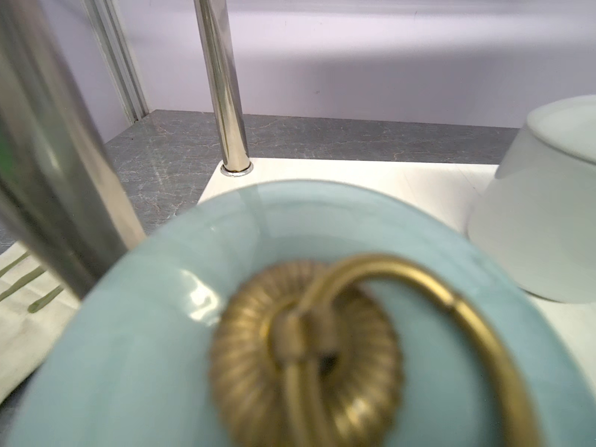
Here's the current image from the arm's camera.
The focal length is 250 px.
nearer the camera? pixel 551,108 or pixel 565,310
Answer: pixel 551,108
Which has the lower depth value, pixel 166,107 or pixel 57,331?
Answer: pixel 57,331
Between pixel 76,193 and pixel 57,331, how far is it in inches?
Answer: 7.3 inches
Is the separation between pixel 307,168 and the camera under 7 inches? Write 1 for yes and 0 for no.
Answer: 0
Range to pixel 76,193 in inches?
Answer: 2.5 inches
Need depth of pixel 264,169 from the camera. Report lengths in inches.
Answer: 9.5 inches
